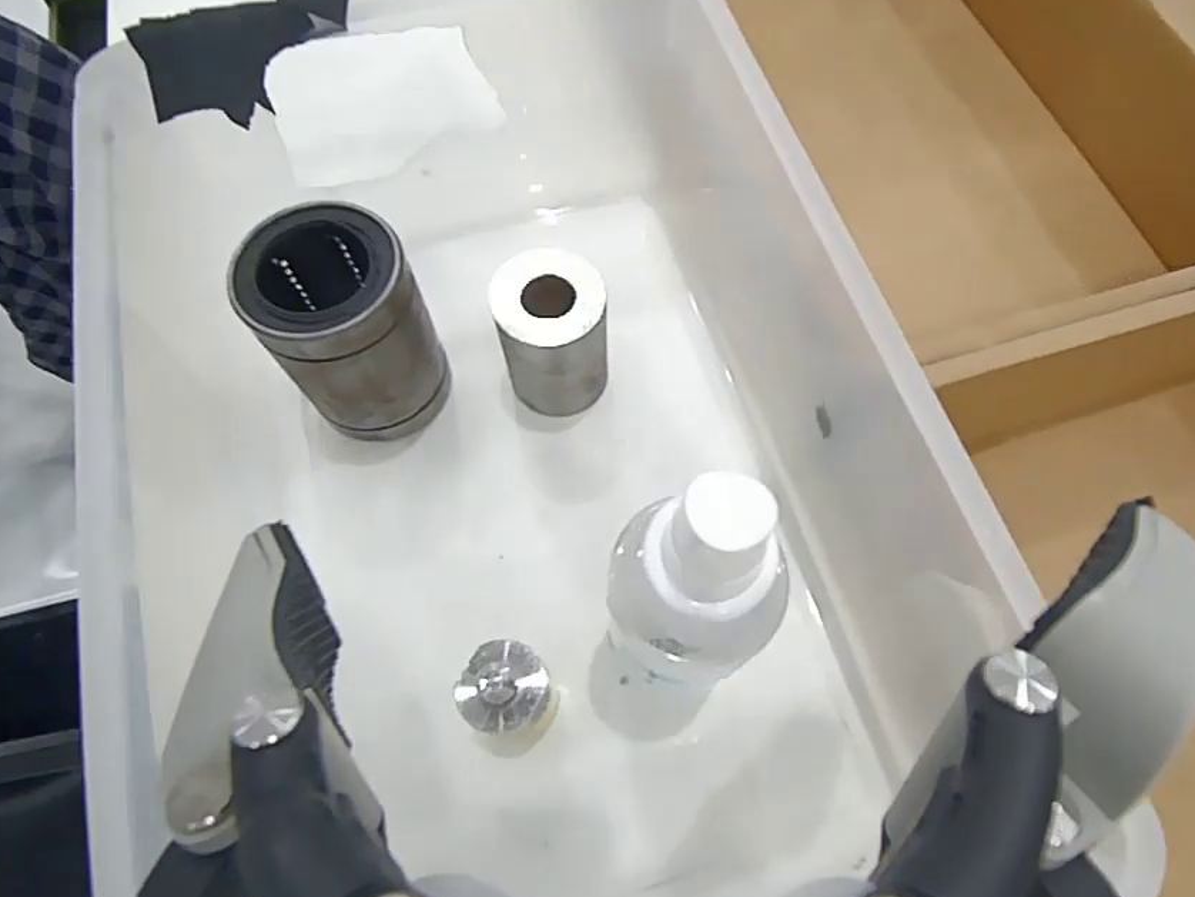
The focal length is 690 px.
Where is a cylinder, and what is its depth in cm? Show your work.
Pixel: (320, 280)
Edge pixels: (286, 371), (410, 268)
Span in pixels = √((410 − 286)² + (371 − 268)²) = 161 px
Real span ≈ 4.9 cm
Distance = focal length × real span ÷ span in pixels = 690 × 4.9 ÷ 161 = 21.0 cm
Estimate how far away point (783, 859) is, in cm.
21.5
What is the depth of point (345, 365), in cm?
20.9
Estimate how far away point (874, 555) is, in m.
0.204
